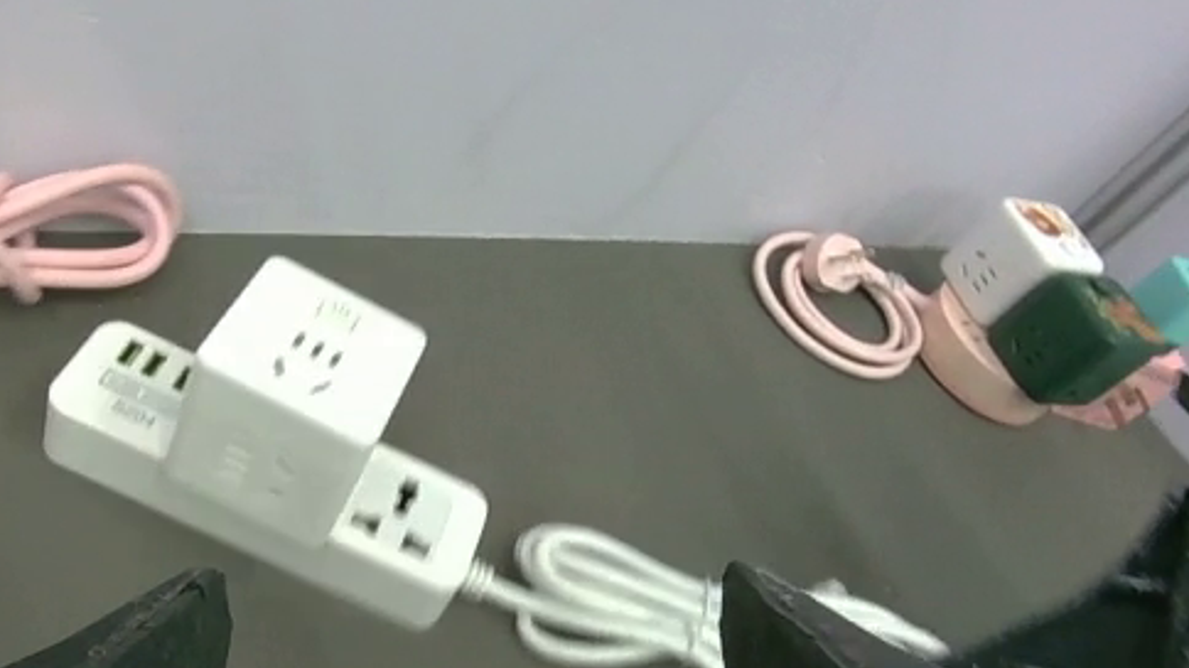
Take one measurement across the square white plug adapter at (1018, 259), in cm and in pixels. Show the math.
Actual size ≈ 5.5 cm
Opposite edges: (995, 209), (1033, 289)
Size in the image = √((1033 - 995)² + (289 - 209)²) = 89 px
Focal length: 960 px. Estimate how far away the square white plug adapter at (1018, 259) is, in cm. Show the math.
Depth = focal length × actual size / size in the image = 960 × 5.5 / 89 = 59.3 cm
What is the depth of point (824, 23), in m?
0.466
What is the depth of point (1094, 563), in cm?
53.8
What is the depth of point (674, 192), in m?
0.536
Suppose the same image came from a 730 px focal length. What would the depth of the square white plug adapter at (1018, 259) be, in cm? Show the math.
Depth = focal length × actual size / size in the image = 730 × 5.5 / 89 = 45.1 cm
